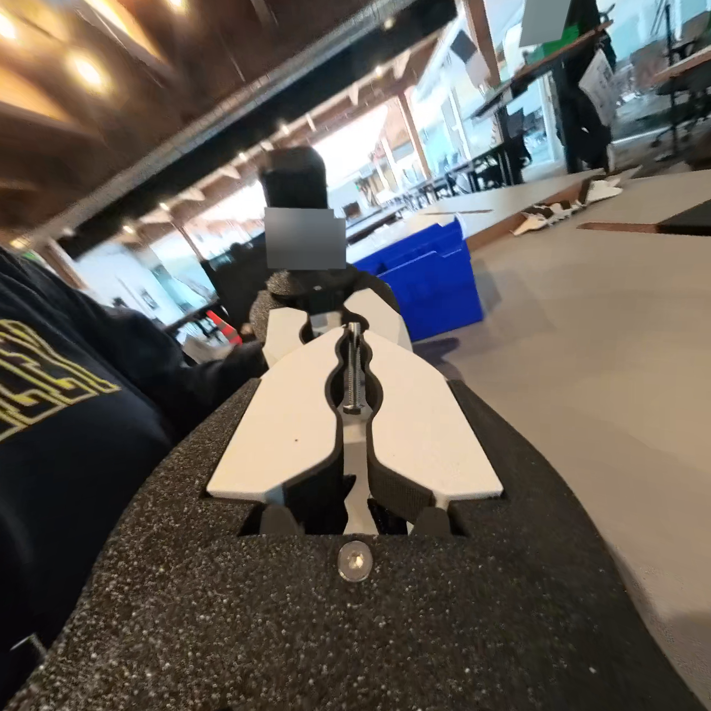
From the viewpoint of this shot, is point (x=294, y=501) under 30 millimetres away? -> no
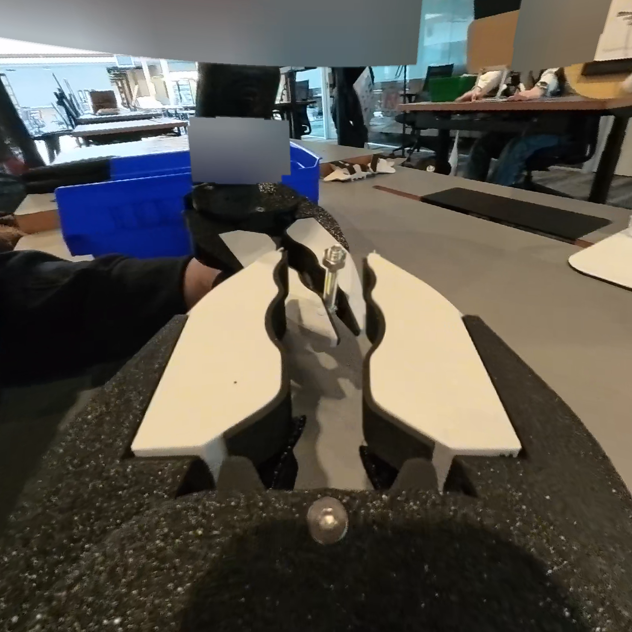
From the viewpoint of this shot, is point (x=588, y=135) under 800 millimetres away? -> no
